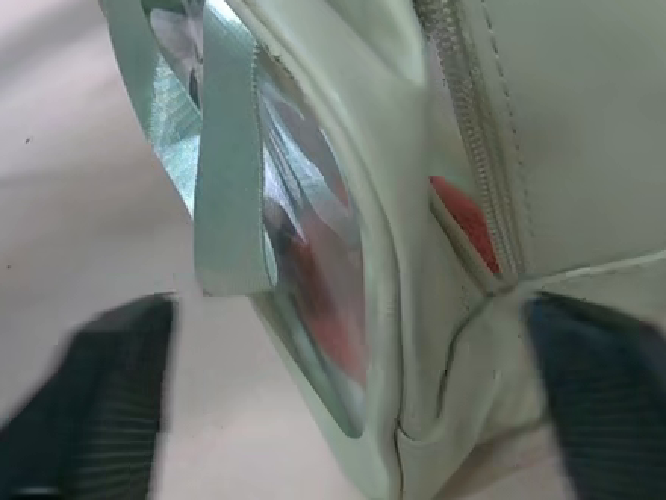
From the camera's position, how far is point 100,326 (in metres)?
0.082

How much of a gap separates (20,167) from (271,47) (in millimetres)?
289

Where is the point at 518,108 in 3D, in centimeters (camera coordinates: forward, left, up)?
(10.1, -3.1, 2.4)

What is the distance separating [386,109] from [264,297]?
10.7 centimetres

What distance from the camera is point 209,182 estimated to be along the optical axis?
15.3 centimetres

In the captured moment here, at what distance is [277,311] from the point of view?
18.4 cm

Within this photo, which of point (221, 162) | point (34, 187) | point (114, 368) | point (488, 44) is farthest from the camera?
point (34, 187)

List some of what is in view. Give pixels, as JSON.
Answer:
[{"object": "pouch", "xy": [541, 81]}]

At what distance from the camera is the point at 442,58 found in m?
0.098

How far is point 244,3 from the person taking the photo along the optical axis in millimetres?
109

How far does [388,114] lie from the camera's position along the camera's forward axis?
0.301 ft

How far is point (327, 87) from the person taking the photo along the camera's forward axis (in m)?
0.090

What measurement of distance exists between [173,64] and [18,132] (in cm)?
19.4

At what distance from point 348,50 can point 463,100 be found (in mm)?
22

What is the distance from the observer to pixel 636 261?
0.125 metres

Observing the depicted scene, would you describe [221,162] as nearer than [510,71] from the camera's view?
No

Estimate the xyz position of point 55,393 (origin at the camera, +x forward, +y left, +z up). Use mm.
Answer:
(68, 33, -17)

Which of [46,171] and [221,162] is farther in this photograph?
[46,171]
